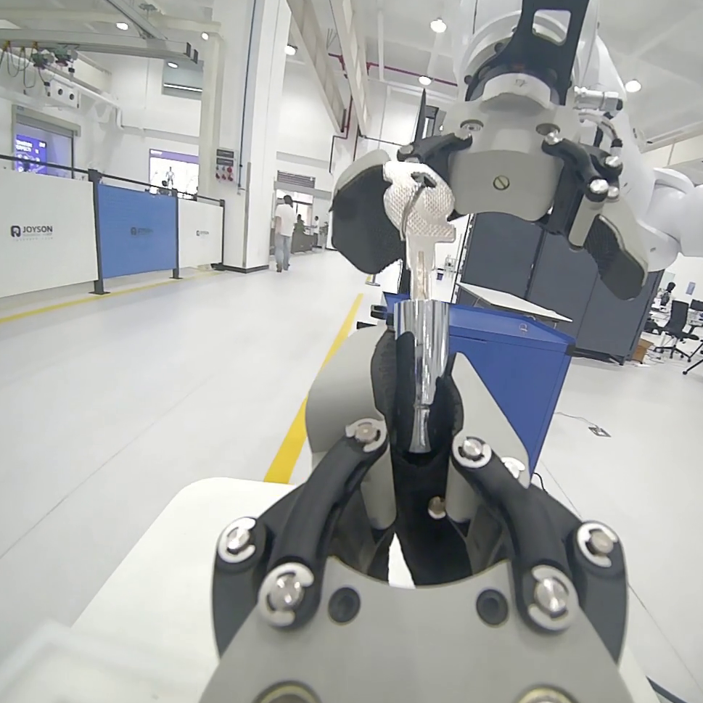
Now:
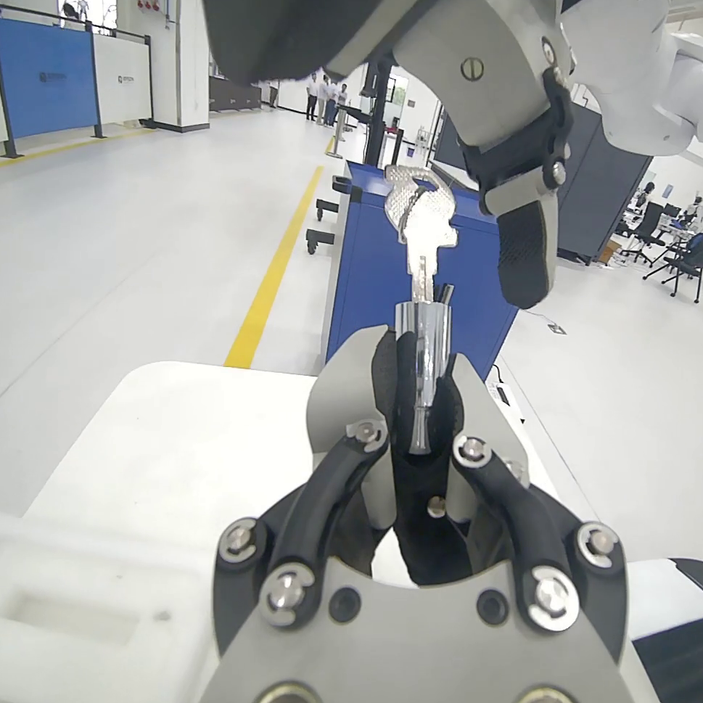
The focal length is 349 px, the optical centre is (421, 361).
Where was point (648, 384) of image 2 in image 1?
out of view
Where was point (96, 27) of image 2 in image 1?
[180, 193]
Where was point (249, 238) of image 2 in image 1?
[296, 358]
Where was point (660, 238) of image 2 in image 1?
[692, 332]
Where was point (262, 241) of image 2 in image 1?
[308, 360]
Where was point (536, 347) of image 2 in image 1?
[579, 451]
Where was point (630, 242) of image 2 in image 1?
[662, 339]
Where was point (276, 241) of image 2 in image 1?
[319, 360]
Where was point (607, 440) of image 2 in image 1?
[675, 556]
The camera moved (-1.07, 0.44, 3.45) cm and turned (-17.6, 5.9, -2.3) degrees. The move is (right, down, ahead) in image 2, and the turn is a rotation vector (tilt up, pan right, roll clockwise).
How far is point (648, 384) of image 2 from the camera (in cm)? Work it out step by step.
In image 1: out of view, so can't triangulate
Depth by eye ≈ 231.9 cm
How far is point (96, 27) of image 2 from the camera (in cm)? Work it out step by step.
In image 1: (180, 193)
Lens distortion: too large to triangulate
Depth by eye ≈ 316.4 cm
